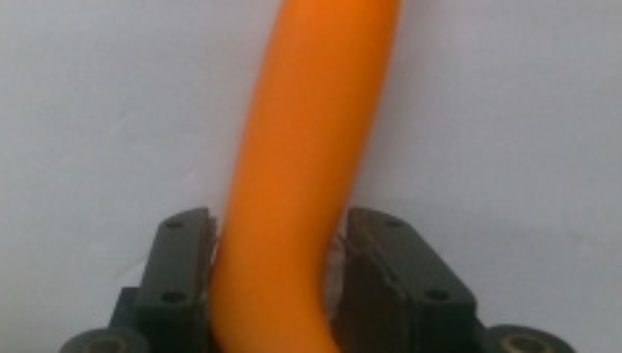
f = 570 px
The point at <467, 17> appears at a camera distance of 13.8 cm.
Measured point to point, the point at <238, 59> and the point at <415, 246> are 6.4 cm apart.
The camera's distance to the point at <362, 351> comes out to 8.3 cm.
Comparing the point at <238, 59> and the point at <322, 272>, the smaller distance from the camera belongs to the point at <322, 272>.
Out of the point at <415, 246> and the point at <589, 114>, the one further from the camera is the point at <589, 114>.
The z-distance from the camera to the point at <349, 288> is 9.0 cm.
